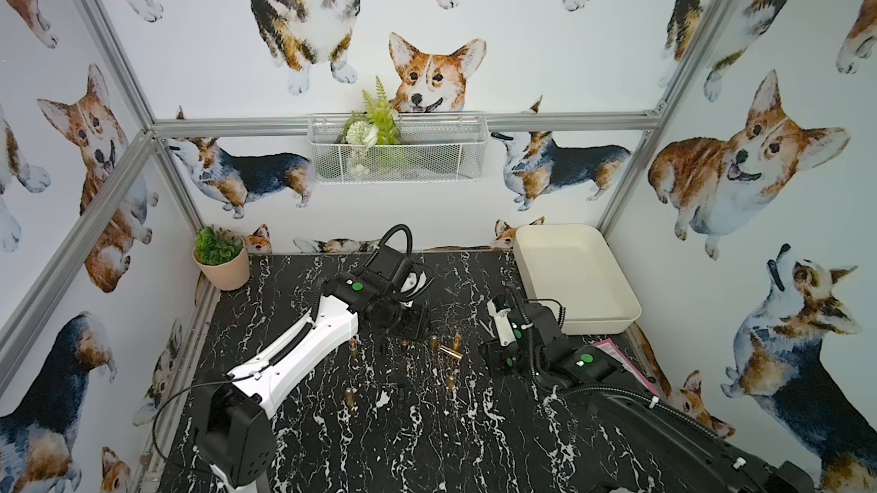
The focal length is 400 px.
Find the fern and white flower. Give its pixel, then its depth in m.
(371, 131), 0.829 m
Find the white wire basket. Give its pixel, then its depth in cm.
(357, 147), 85.9 cm
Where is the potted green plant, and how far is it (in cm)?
(222, 254), 105.1 cm
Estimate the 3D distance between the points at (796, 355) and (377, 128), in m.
0.85
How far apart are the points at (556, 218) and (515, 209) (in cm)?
14.0
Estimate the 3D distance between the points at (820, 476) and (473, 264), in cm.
81.0
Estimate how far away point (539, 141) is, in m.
1.01
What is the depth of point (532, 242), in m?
1.21
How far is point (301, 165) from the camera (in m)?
1.04
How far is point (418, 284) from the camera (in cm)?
68.7
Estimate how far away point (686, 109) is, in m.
0.90
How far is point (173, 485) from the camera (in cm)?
82.1
